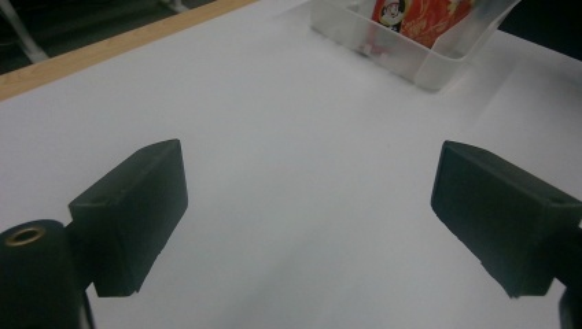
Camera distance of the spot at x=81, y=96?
0.313 m
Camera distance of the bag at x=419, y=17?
0.398 m
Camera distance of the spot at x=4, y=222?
0.222 m
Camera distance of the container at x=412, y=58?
0.359 m
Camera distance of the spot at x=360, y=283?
0.220 m
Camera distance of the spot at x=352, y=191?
0.270 m
